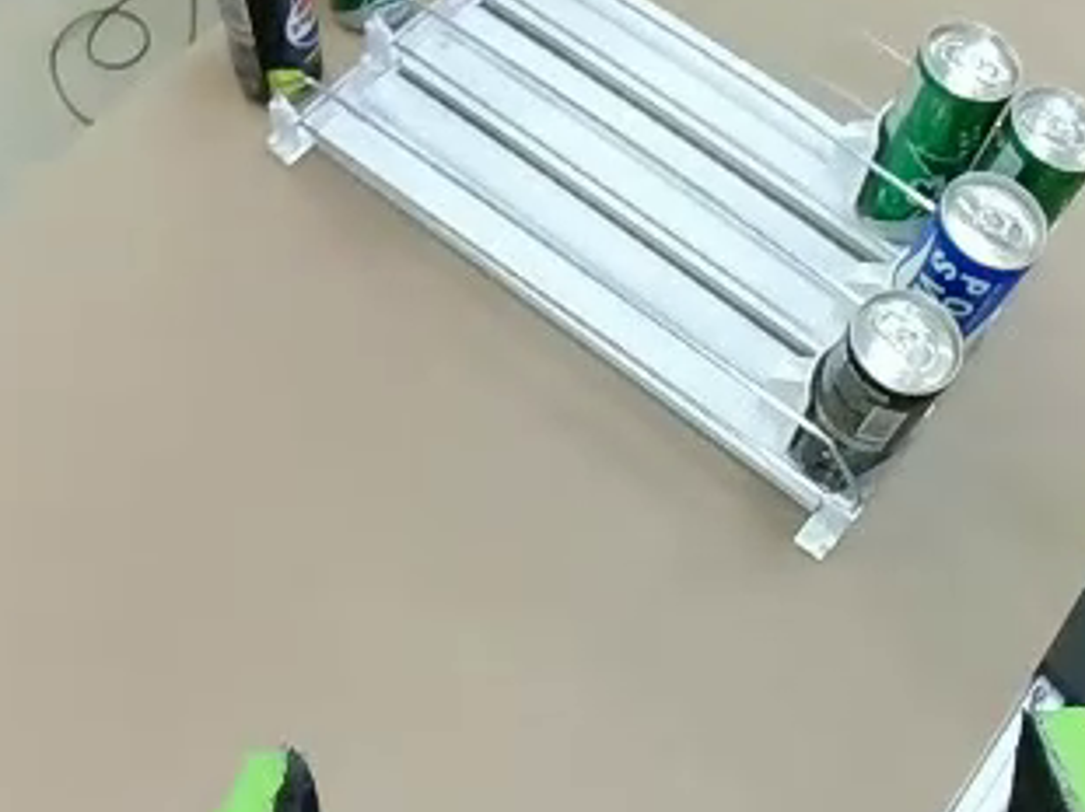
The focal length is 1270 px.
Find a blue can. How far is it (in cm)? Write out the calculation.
Location: (985, 236)
Endpoints: (935, 295), (1018, 186)
Apparent size = √((1018 - 935)² + (295 - 186)²) = 137 px
Real size ≈ 6.3 cm
Distance from the camera = focal length × real size / apparent size = 1270 × 6.3 / 137 = 58.4 cm
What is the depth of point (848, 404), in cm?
55.4
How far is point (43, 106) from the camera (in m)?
1.776
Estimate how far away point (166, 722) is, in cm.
55.8
